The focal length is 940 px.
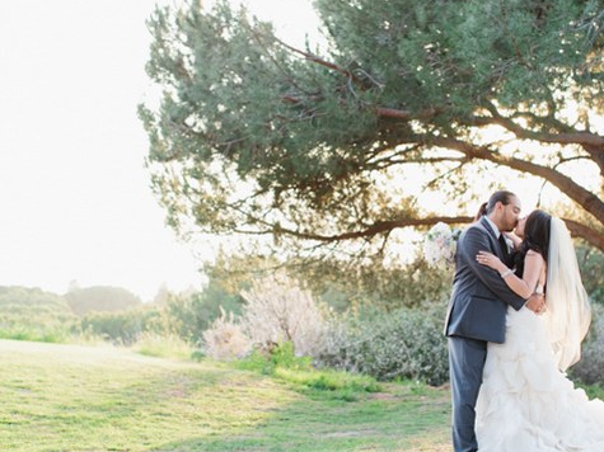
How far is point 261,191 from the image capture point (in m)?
13.8

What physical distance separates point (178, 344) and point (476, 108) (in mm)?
10367

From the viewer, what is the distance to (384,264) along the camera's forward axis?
1496 centimetres

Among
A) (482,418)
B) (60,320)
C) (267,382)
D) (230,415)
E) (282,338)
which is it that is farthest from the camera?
(60,320)

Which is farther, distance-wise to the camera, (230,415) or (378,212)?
(378,212)

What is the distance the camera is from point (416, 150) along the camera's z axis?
45.9 ft

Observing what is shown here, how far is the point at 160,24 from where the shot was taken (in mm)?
14149

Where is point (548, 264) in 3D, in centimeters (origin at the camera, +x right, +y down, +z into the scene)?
(191, 30, 723)

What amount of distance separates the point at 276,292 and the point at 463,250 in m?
11.8

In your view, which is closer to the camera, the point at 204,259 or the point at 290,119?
the point at 290,119

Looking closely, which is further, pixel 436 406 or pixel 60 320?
pixel 60 320

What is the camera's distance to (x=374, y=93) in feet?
40.4

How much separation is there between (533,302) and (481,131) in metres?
7.07

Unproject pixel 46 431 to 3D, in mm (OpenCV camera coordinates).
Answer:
(-2669, 2146, 10010)

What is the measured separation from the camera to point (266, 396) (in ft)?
44.6

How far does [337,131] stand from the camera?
12340 millimetres

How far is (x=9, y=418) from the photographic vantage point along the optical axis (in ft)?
33.8

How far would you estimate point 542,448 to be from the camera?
668 centimetres

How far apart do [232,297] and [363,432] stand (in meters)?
20.6

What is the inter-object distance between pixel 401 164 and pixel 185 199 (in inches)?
130

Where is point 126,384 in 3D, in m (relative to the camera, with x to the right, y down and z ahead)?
(-2.35, 2.13, 12.81)

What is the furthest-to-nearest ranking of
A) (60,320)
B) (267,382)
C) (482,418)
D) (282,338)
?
(60,320), (282,338), (267,382), (482,418)

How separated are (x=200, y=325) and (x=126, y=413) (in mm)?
21592
